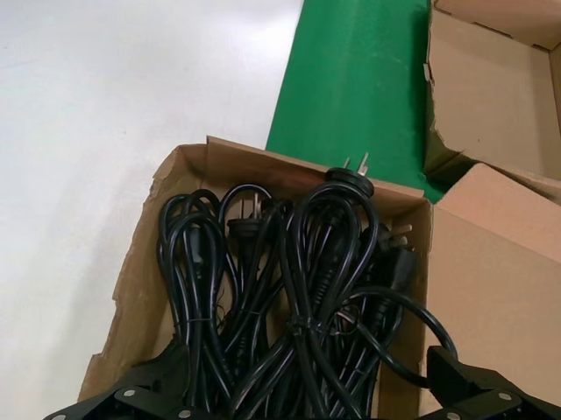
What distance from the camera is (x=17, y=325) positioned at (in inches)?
9.48

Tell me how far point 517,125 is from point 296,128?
0.27 metres

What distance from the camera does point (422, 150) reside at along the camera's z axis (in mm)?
352

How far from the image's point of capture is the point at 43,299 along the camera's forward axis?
0.25m

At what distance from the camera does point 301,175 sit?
0.27 m

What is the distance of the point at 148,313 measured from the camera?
0.813 ft

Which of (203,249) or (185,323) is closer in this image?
(185,323)

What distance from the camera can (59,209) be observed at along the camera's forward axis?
27.0 centimetres

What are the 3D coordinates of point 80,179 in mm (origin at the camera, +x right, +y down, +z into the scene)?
(-167, -27, 281)

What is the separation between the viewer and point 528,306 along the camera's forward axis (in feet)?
0.97

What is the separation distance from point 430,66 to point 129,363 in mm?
368

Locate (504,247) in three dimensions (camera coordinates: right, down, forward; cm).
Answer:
(19.8, 3.1, 30.3)

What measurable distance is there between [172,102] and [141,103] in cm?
2.7

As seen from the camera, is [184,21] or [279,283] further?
[184,21]

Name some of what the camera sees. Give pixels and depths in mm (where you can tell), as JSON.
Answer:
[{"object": "cables", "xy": [298, 290]}, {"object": "box", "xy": [141, 280], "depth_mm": 240}]

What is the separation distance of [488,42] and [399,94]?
0.553 ft

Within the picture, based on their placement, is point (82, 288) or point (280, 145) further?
point (280, 145)

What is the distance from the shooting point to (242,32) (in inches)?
14.23
